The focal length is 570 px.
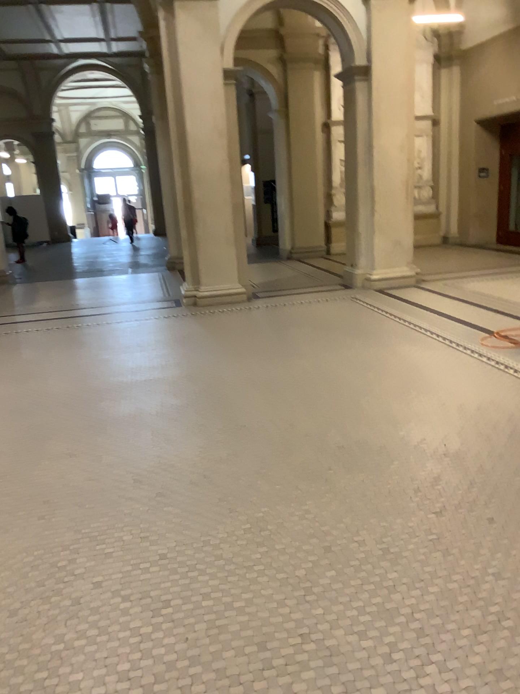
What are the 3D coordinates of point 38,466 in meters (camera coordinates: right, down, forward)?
(-1.34, 0.77, 3.49)

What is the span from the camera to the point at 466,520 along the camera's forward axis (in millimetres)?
2672

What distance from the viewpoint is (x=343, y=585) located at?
2.28 m

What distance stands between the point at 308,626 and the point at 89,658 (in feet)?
2.56

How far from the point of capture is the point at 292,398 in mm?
4402

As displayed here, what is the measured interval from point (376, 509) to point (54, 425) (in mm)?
2426

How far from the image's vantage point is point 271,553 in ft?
8.25

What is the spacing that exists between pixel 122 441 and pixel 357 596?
2044mm

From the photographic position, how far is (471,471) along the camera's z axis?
3119mm

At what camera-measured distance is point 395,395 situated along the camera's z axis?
4320 millimetres

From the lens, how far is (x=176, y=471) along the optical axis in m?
3.33

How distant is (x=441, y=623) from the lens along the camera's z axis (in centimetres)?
206

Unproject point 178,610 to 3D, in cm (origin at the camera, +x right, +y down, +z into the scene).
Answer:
(-31, 104, 220)

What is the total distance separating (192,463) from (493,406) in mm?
2118

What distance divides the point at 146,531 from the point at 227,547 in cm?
43

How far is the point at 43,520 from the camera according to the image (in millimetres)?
2889

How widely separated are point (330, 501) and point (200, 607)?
94cm

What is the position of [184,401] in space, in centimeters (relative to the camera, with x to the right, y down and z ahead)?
(-58, 48, 446)
